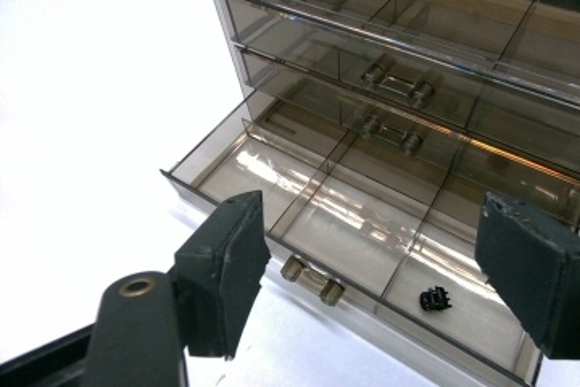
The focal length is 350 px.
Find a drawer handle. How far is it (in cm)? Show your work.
Position in the image: (297, 271)
Edge pixels: (285, 263), (339, 299)
Apparent size = √((339 - 285)² + (299 - 263)²) = 65 px
Actual size ≈ 3.4 cm
Depth = focal length · actual size / apparent size = 350 · 3.4 / 65 = 18.3 cm
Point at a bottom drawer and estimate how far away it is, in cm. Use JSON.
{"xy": [360, 220], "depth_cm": 22.1}
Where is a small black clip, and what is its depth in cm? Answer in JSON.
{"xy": [432, 297], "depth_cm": 18.4}
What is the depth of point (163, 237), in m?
0.22
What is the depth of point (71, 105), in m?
0.29
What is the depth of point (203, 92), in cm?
29.5
